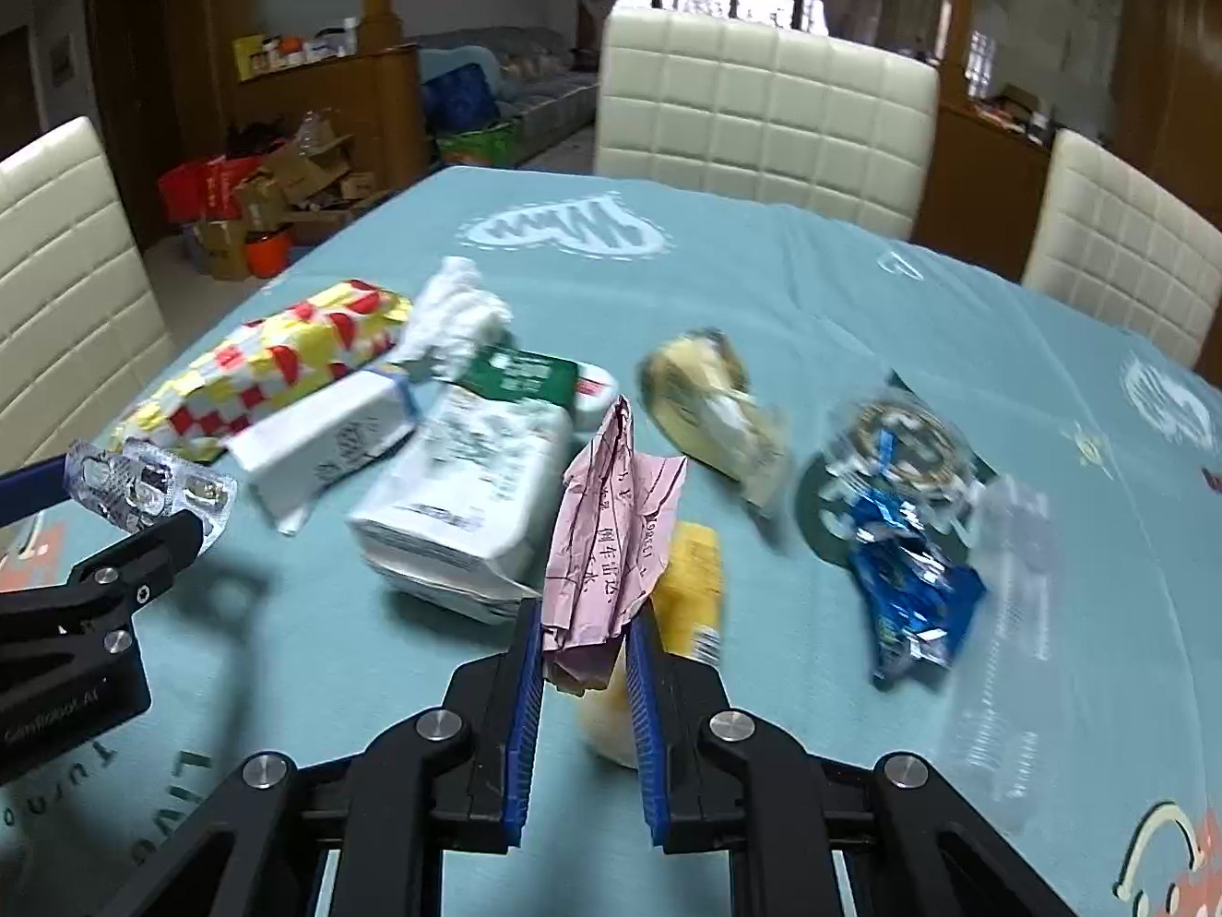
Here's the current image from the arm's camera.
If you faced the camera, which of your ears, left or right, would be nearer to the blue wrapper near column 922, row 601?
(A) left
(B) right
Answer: (A)
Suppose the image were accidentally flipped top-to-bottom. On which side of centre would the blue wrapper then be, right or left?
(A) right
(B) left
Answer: (A)
